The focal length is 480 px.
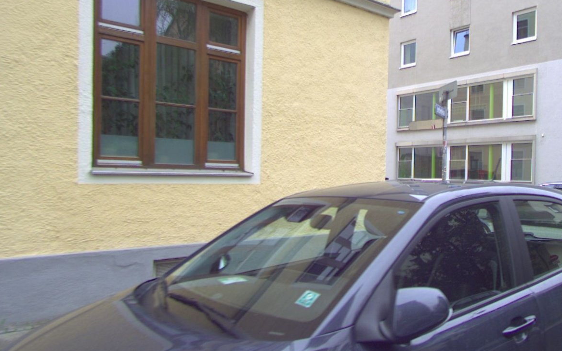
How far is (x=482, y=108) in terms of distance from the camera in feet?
76.2

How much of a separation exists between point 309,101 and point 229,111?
1.07 metres

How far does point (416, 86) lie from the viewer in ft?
80.2

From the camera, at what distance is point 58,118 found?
4840mm

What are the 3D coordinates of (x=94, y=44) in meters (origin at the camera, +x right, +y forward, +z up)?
(-1.80, 4.99, 1.24)

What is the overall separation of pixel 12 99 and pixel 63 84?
1.42 ft

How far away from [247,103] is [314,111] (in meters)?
0.94

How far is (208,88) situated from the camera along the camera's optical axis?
19.9 ft

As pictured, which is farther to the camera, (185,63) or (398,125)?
(398,125)

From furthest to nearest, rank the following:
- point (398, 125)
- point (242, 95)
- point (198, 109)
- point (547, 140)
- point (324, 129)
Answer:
point (398, 125) → point (547, 140) → point (324, 129) → point (242, 95) → point (198, 109)

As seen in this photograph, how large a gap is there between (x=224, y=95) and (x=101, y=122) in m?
1.58

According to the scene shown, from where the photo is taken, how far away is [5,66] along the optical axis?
4.61 m

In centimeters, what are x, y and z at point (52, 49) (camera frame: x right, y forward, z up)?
(-210, 480, 113)

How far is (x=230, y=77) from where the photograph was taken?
6.32 metres

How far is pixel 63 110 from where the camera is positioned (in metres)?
4.86

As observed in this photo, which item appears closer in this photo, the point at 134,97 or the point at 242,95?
the point at 134,97

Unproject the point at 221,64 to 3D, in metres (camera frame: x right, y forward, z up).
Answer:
(-0.71, 6.04, 1.31)

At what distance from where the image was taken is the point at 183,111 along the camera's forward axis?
237 inches

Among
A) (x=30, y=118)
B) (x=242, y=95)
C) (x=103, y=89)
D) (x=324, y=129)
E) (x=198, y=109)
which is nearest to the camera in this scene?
(x=30, y=118)

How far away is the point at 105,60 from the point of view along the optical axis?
5.21 meters

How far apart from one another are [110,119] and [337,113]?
2878mm

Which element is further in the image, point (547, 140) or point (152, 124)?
point (547, 140)

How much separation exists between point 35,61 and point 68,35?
0.38 metres
